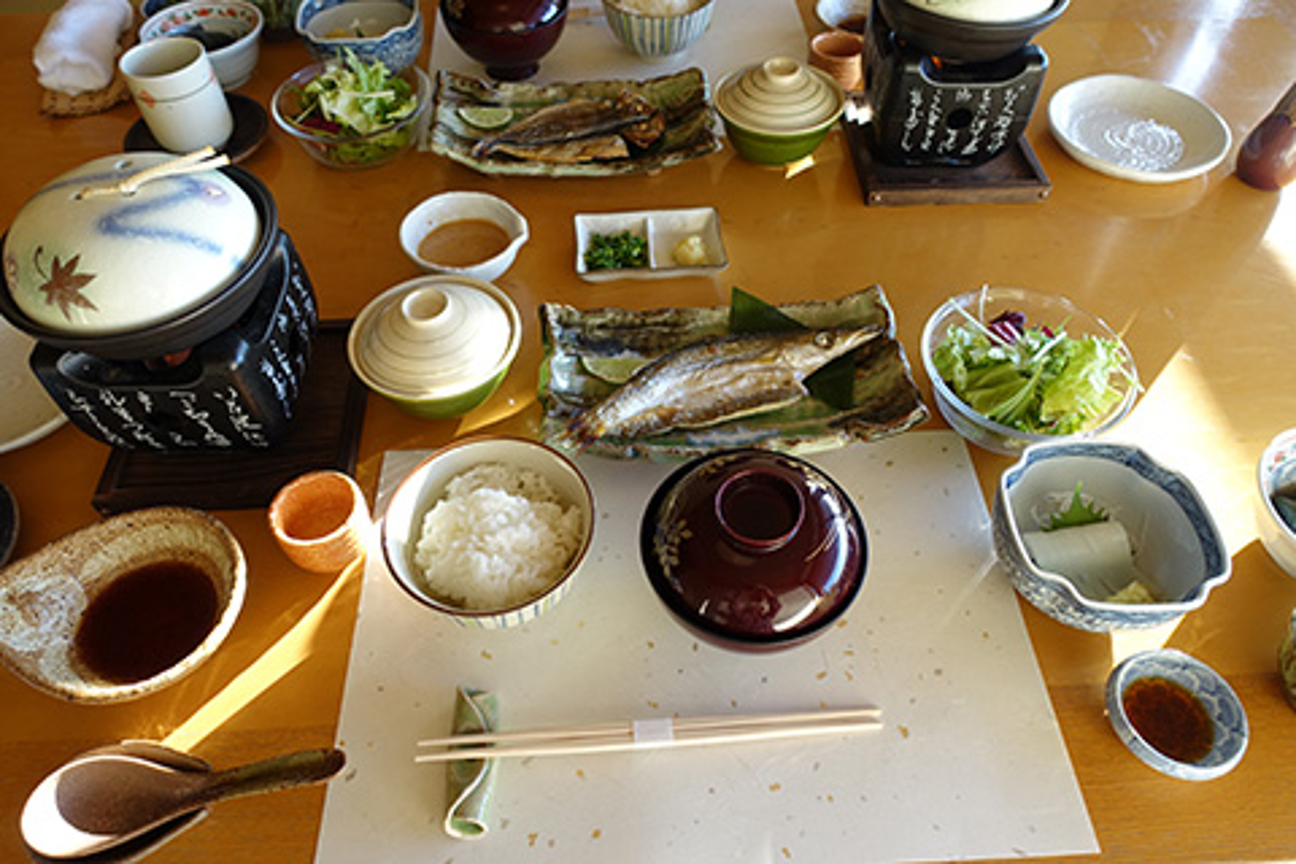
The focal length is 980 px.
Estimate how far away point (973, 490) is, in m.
0.61
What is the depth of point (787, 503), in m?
0.50
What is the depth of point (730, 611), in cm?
48.9
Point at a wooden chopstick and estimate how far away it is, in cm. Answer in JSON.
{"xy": [652, 735], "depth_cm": 50.8}
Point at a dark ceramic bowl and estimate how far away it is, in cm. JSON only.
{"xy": [754, 549], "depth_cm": 48.4}
